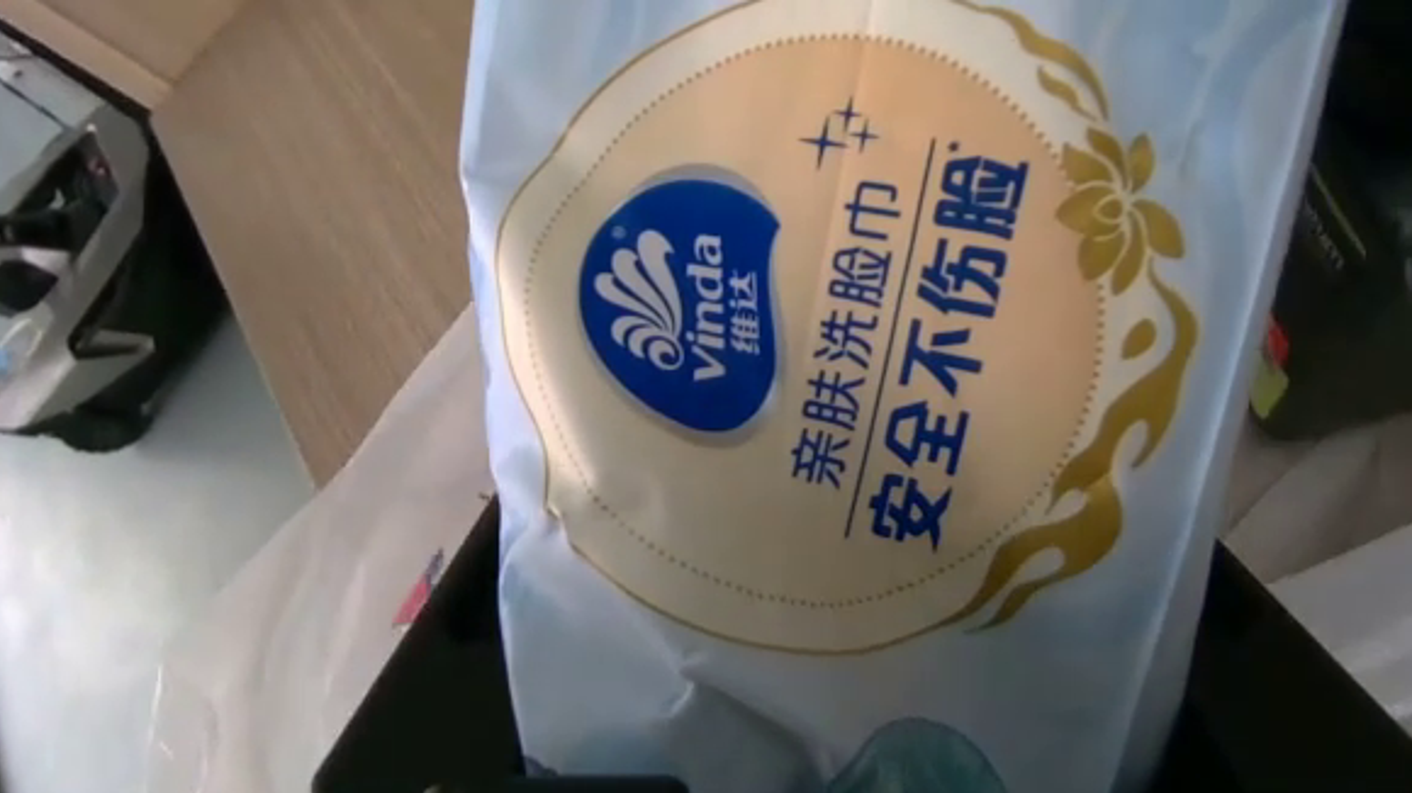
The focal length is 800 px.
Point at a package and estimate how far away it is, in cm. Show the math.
Position in the image: (880, 229)
Opposite edges: (488, 423), (1237, 423)
Apparent span = 1237 - 488 = 749 px
Physical span ~ 6.6 cm
Distance = focal length * physical span / apparent span = 800 * 6.6 / 749 = 7.0 cm
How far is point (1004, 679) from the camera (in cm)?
7.0
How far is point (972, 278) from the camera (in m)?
0.065
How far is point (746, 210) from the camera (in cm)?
6.7
